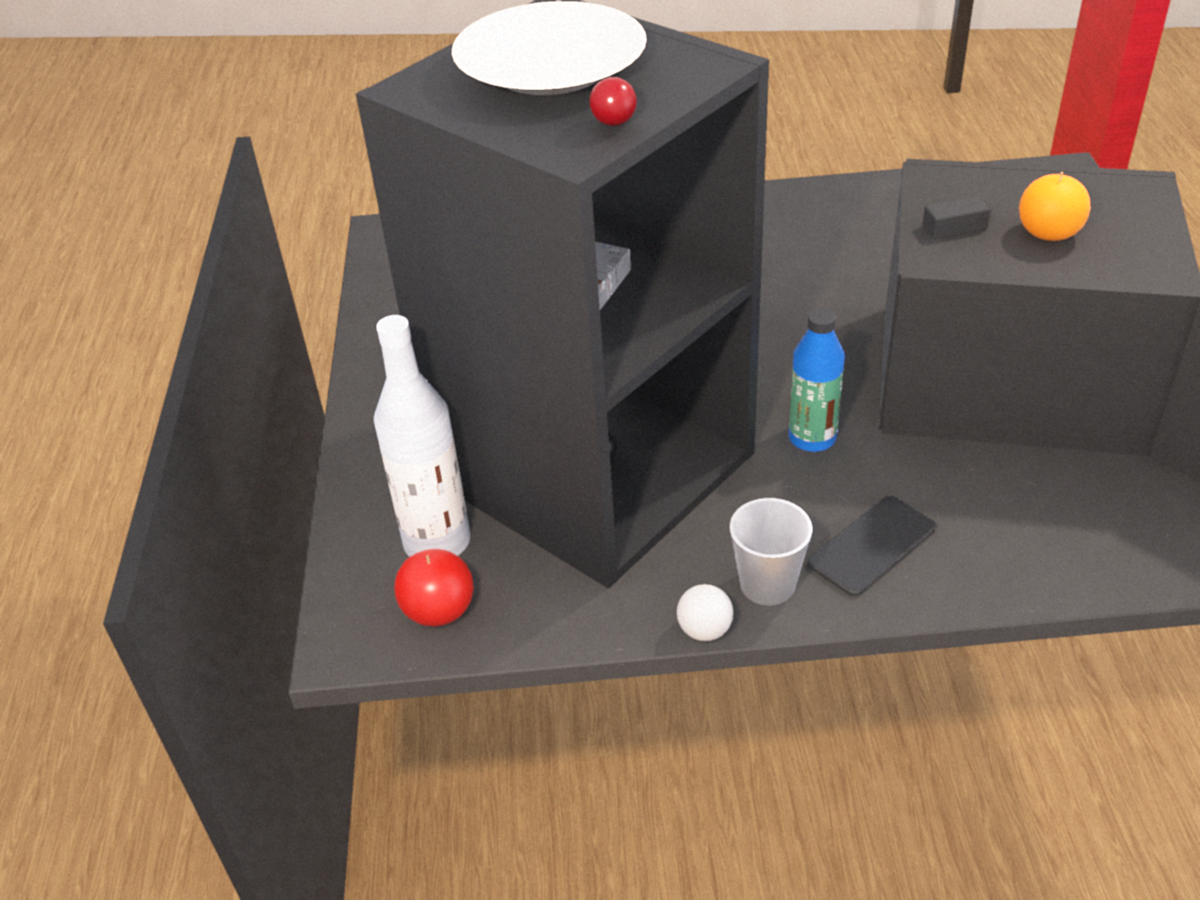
<question>Quick one: depth of the bottle at (x=418, y=450)?</question>
<answer>~1.29 m</answer>
<question>Give me the depth of point (x=678, y=798).</question>
<answer>~2.13 m</answer>
<question>How far do you reckon point (x=487, y=838) is from the phone at (x=871, y=545)?</question>
<answer>~1.01 m</answer>
<question>I want to know how far the cup at (x=769, y=537) is from the camera.</question>
<answer>~1.36 m</answer>
<question>Distance of the phone at (x=871, y=545) from the lens?</question>
<answer>~1.38 m</answer>
<question>please estimate depth for point (x=491, y=31)</question>
<answer>~1.21 m</answer>
<question>the plate at (x=549, y=46) further from lens than point (x=487, y=838)
Yes or no?</question>
<answer>no</answer>
<question>camera to point (x=710, y=412) distance pls</question>
<answer>~1.50 m</answer>
